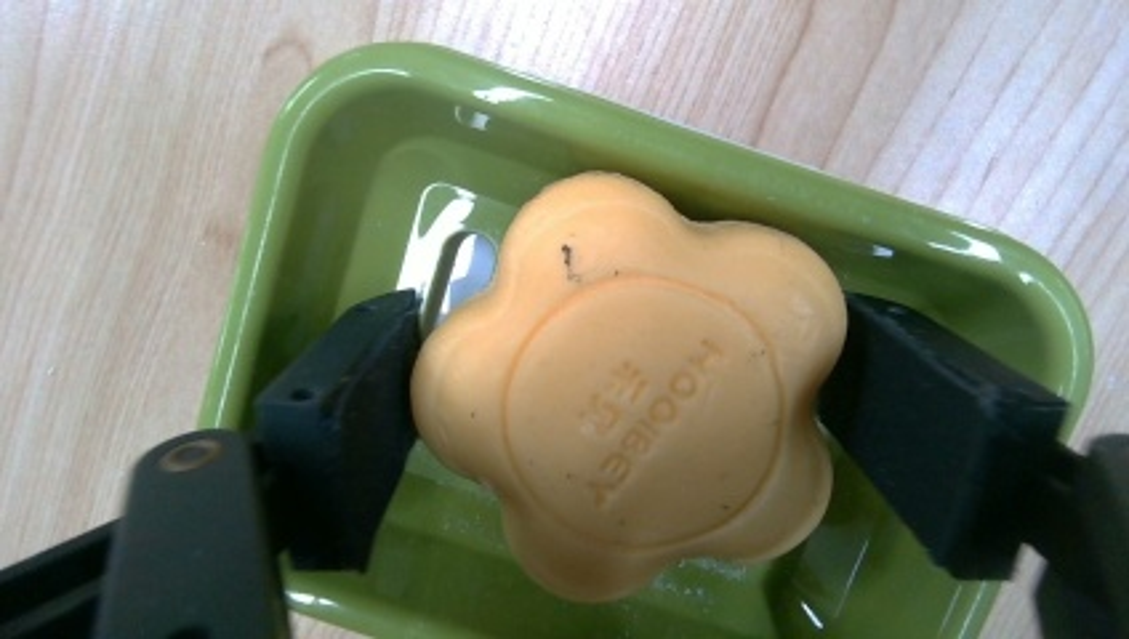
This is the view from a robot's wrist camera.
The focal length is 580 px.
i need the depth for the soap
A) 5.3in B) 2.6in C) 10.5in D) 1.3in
B
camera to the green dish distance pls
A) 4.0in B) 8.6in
A
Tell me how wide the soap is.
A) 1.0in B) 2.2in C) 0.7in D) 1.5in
B
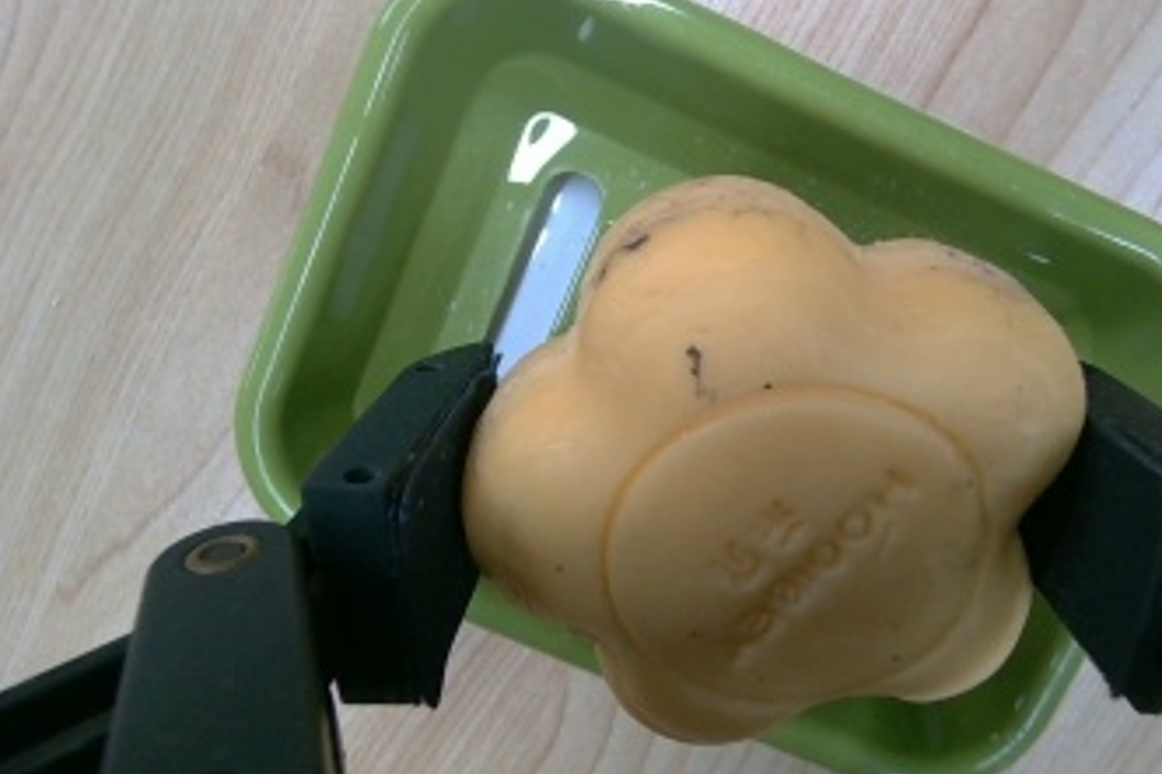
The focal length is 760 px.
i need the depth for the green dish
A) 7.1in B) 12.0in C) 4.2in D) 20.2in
C
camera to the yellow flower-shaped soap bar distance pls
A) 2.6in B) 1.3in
A
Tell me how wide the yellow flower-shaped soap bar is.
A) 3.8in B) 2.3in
B
